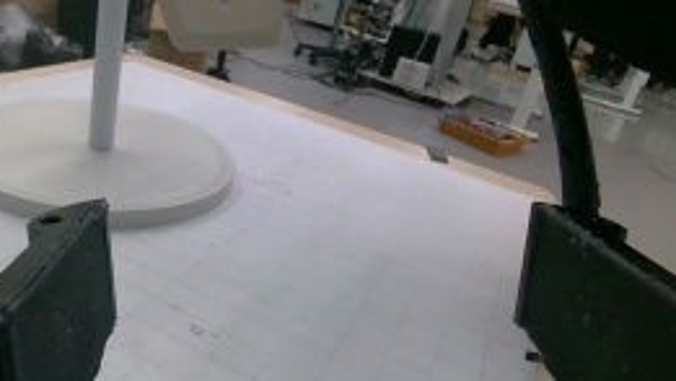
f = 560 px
> depth from camera for pixel (135,294)
0.9 feet
> camera to pixel (537,141) distance pls
11.3 feet
> Along the camera's depth axis, how much farther is pixel (356,110) than pixel (128,169)?
9.1 feet
> Depth comparison between pixel (625,174) and pixel (169,47): which is farther?
pixel (625,174)
